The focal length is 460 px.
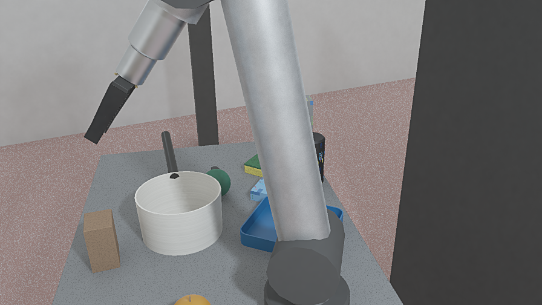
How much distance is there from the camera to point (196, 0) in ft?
1.85

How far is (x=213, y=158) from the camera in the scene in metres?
1.26

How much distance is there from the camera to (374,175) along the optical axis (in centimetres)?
274.2

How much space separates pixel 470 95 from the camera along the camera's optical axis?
1124 mm

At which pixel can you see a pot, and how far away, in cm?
[179, 200], 102.1 cm

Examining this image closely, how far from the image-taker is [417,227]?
1468 mm

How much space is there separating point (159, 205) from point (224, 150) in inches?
13.66

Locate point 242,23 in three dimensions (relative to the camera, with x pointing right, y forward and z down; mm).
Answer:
(-34, 547, -153)

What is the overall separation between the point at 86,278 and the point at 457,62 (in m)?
0.99

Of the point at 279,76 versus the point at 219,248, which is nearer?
the point at 279,76

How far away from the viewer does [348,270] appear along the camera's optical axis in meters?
0.84

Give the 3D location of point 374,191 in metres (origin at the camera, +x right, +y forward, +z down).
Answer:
(0.577, 2.572, 0.218)

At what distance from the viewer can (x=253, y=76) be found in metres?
0.57

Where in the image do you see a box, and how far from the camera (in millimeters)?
(101, 240), 824 millimeters

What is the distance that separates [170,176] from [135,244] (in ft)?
0.52

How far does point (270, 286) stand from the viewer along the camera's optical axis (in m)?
0.76

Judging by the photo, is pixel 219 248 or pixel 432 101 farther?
pixel 432 101

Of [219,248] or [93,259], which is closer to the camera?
[93,259]

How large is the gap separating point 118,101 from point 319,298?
0.41 meters
